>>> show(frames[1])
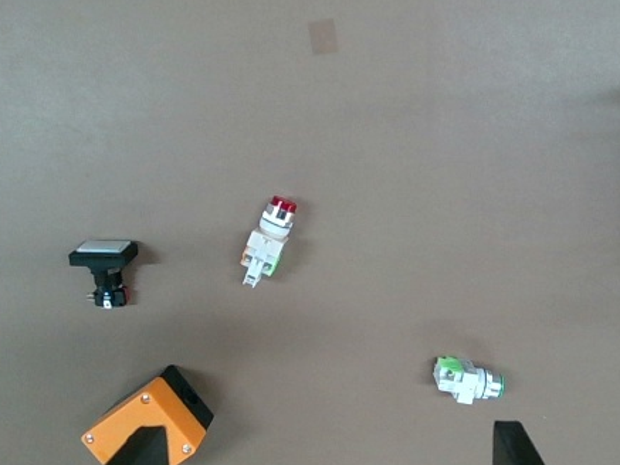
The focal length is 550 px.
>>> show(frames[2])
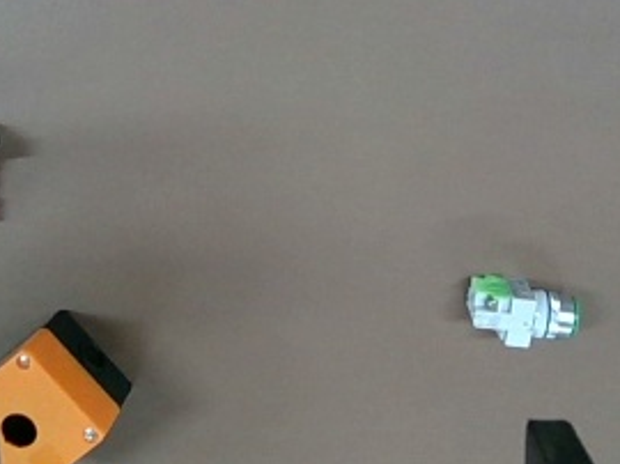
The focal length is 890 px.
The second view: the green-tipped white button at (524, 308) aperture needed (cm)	3.9
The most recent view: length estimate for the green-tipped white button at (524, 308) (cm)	6.9
